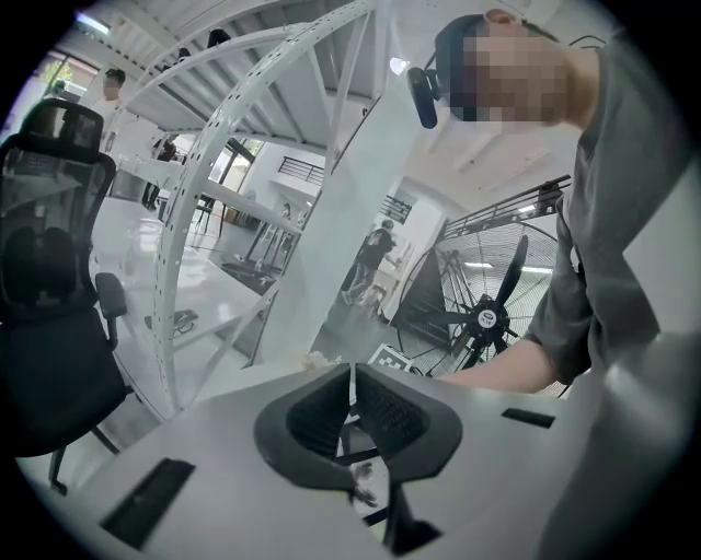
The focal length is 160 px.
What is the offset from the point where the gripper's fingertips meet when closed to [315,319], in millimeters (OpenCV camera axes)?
(-152, 112, 561)

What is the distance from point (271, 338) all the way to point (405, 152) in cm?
100.3

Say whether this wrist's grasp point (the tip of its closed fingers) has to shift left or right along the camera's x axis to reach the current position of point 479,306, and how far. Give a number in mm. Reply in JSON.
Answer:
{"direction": "right", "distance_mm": 462}

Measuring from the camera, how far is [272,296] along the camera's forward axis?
27.74 inches

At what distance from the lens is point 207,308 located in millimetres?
507

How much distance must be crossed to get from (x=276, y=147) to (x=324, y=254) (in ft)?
21.670

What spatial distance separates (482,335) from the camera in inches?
20.39

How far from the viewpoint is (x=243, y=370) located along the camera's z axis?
1.120 feet

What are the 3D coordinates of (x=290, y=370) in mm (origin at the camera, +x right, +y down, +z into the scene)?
(-157, 238, 391)

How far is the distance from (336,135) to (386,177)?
0.255 meters

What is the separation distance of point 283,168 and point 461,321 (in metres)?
6.500

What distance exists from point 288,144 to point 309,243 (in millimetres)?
625

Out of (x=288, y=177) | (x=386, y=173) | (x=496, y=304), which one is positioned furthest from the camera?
(x=288, y=177)

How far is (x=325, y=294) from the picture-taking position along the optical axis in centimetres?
65.4

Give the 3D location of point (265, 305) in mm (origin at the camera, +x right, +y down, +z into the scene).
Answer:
(-388, 116, 703)

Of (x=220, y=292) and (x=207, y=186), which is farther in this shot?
(x=220, y=292)

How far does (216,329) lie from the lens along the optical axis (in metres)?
0.468

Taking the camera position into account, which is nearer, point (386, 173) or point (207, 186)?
point (207, 186)

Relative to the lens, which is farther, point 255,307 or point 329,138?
point 255,307

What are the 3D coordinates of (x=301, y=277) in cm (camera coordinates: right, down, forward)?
(-19.6, -1.3, 64.8)

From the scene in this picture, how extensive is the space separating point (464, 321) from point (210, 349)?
136.6 centimetres

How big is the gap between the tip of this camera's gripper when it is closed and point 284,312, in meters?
0.638

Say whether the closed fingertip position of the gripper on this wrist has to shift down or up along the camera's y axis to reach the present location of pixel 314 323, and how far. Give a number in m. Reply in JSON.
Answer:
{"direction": "down", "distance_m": 0.127}

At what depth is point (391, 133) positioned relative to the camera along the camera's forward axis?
55.2 cm

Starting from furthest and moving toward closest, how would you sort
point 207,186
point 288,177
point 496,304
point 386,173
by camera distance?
point 288,177 > point 386,173 > point 496,304 > point 207,186

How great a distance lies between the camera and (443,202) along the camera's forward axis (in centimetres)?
433.9

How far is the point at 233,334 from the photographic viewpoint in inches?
21.82
